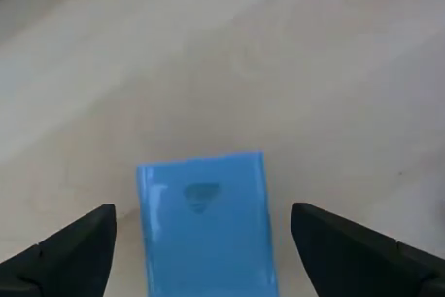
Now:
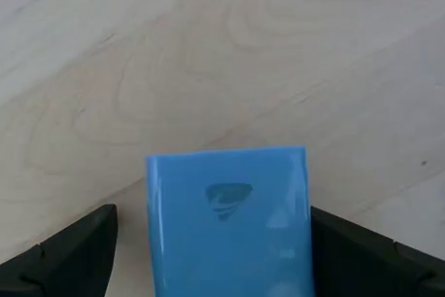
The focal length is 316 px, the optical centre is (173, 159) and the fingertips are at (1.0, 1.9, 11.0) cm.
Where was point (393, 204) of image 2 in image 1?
[375, 213]
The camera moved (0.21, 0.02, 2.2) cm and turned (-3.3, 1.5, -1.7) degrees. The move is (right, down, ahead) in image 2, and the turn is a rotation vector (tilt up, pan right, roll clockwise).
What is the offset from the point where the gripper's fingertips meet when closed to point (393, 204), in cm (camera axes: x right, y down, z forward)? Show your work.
Same point in image 1: (375, 213)
Lens distortion: small
With the camera's turn undone = (375, 213) rotated by (3.3, -1.5, 1.7) degrees = (361, 199)
Disparity in x = 361 - 393 = -32 px
Pixels from centre = 361 - 173 = 188 px
Depth = (focal length · move right - pixels from centre · move ahead) / disparity = (316 · 0.21 - 188 · 2.2) / (-32) = (66.36 - 413.6) / (-32) = -347.24 / (-32) = 10.9 cm
Right of the camera = (x - centre x) · depth / focal length = (393 - 173) · 10.9 / 316 = 7.6 cm
Down from the camera = (y - centre y) · depth / focal length = (204 - 159) · 10.9 / 316 = 1.6 cm
From the fingertips = (right, down, depth) - fingertips = (7.6, 1.6, 10.9) - (1.0, 1.9, 11.0) = (6.6, -0.3, -0.1) cm
Is that point where the fingertips would close? no
